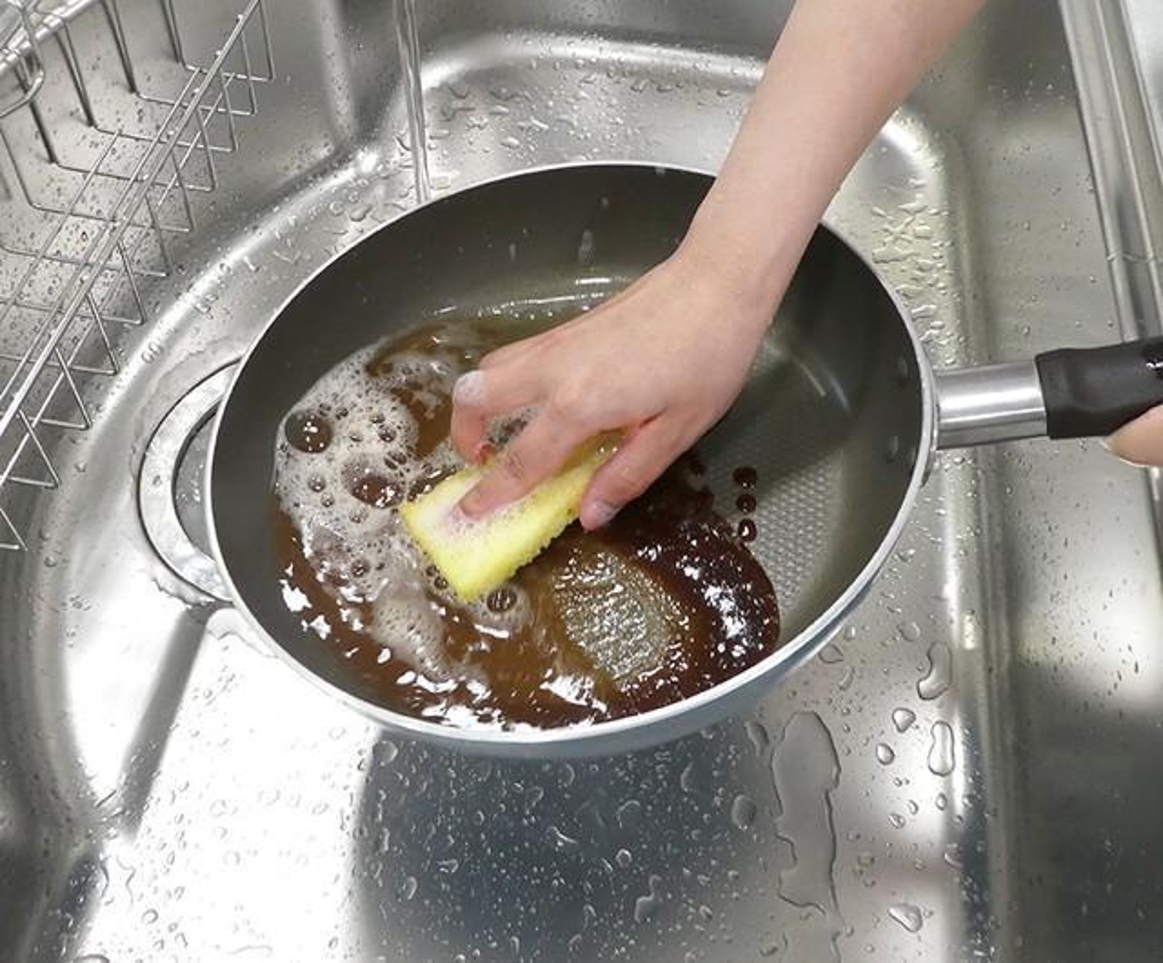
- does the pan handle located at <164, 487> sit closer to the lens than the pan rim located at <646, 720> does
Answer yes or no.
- No
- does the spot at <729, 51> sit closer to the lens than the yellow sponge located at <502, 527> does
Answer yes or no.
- No
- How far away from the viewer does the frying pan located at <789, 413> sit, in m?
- About 0.796 m
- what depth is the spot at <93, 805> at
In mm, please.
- About 752 mm
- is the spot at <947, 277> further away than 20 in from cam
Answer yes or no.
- Yes
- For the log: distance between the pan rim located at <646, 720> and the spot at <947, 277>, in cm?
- About 36.7 cm
